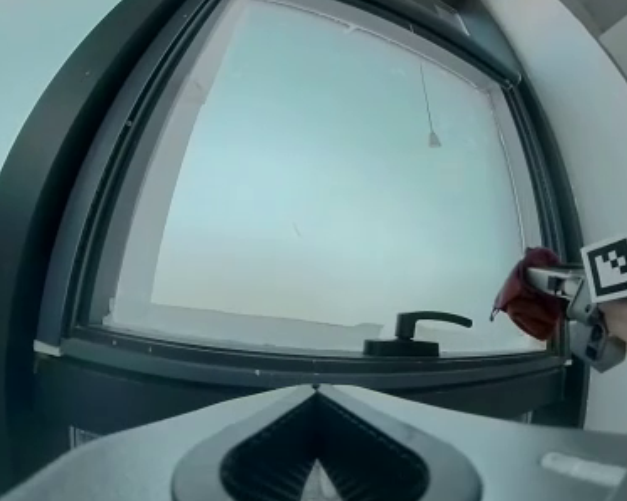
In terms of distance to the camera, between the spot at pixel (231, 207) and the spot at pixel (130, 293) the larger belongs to the spot at pixel (231, 207).
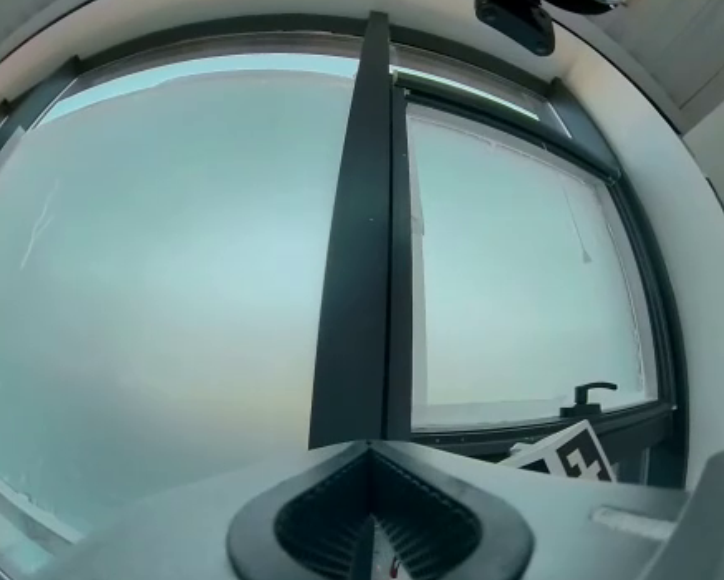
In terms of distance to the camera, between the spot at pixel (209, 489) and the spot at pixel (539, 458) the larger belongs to the spot at pixel (539, 458).
